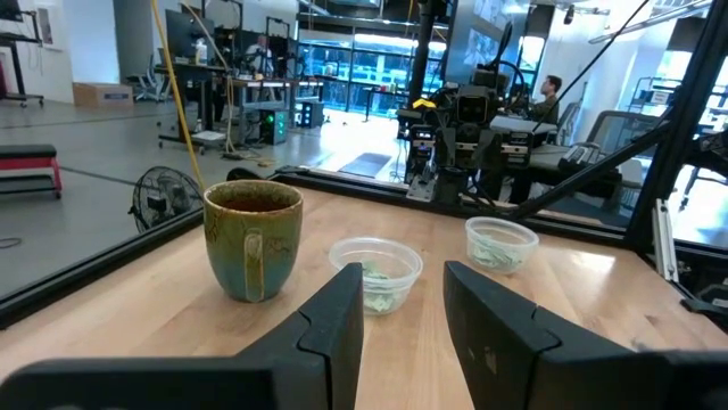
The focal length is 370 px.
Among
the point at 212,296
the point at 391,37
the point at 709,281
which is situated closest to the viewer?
the point at 212,296

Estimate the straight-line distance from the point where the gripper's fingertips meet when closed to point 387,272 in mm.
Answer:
349

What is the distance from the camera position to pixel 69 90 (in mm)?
4833

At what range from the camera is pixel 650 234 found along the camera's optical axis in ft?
2.231

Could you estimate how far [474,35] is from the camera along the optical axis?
1242mm

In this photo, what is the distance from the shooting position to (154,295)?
0.383m

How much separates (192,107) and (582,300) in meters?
4.584

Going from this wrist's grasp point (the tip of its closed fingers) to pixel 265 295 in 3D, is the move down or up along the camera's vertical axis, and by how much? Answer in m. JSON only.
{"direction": "down", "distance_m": 0.073}

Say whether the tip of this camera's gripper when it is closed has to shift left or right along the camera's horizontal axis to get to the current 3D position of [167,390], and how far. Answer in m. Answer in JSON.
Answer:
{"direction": "left", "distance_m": 0.029}

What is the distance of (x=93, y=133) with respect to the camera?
4.185m

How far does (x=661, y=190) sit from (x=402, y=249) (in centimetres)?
53.7

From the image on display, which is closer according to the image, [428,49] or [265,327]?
[265,327]

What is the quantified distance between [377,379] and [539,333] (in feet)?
0.920

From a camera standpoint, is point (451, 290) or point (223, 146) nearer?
point (451, 290)

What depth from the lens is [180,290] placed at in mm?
395

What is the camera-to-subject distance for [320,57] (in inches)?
190.29

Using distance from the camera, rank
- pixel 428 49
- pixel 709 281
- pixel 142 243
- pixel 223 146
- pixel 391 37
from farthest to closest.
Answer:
1. pixel 391 37
2. pixel 223 146
3. pixel 428 49
4. pixel 709 281
5. pixel 142 243

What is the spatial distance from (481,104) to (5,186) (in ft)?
10.273

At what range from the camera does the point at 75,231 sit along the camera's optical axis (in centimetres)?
209.3

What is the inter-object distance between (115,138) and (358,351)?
4967mm

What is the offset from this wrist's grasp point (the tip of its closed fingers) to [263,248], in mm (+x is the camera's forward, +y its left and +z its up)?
(247, 111, -19)

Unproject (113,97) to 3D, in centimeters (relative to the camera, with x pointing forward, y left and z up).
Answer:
(491.5, 342.3, 150.4)

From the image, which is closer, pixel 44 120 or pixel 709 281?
pixel 709 281

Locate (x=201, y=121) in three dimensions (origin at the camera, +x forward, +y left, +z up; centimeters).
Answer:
(417.5, 188.0, 99.8)

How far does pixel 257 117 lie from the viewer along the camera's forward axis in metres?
4.410

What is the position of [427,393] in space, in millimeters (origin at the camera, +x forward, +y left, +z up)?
(306, -50, -154)

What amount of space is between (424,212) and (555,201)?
0.262 m
